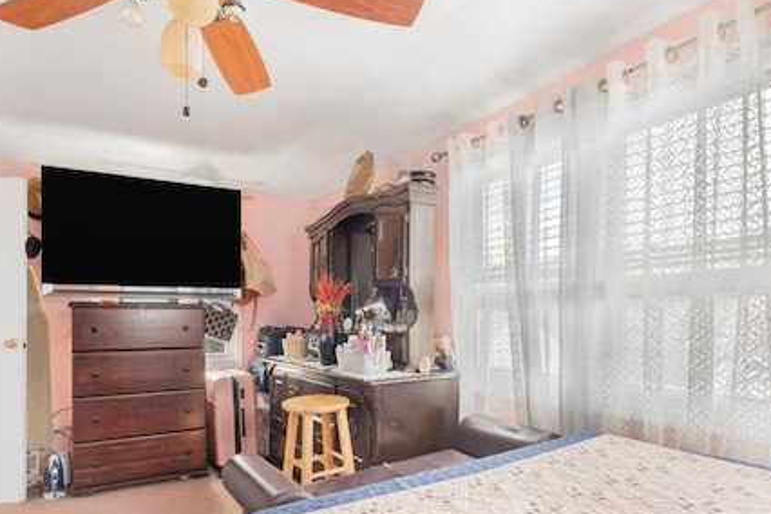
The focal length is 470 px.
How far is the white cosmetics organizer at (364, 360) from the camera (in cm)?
251.2
